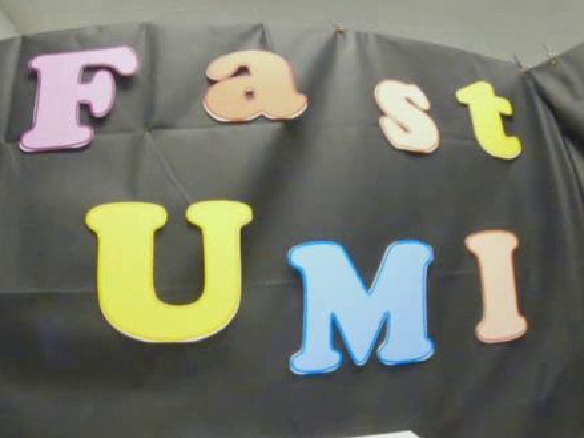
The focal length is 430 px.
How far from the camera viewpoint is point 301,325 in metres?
0.864

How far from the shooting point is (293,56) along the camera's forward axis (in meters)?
1.109

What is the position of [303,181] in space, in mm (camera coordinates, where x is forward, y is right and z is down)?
(981, 30, -97)

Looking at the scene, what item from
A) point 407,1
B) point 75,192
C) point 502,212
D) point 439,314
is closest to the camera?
point 75,192

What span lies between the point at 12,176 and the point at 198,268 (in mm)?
491

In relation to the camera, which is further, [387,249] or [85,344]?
[387,249]

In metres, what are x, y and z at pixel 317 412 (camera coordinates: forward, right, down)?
(0.818, 0.075, 0.452)

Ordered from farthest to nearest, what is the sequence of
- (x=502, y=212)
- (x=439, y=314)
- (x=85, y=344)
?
(x=502, y=212), (x=439, y=314), (x=85, y=344)

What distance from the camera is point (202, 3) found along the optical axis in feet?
7.246

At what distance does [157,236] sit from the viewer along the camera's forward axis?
0.858 m

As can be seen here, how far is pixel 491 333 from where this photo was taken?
980 mm

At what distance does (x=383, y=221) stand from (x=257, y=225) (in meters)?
0.306

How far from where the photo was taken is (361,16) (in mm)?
2334

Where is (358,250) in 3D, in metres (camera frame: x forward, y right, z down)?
(0.961, 0.153, 0.077)

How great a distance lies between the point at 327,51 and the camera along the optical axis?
3.729ft

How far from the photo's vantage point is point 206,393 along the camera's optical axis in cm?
76.6

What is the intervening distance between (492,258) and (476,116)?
1.612 ft

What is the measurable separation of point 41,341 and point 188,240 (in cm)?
38.8

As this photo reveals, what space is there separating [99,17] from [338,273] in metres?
2.351

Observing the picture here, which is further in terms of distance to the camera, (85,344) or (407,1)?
(407,1)

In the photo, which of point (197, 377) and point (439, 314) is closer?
point (197, 377)

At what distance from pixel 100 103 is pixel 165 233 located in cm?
41.3

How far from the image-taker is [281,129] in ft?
3.310
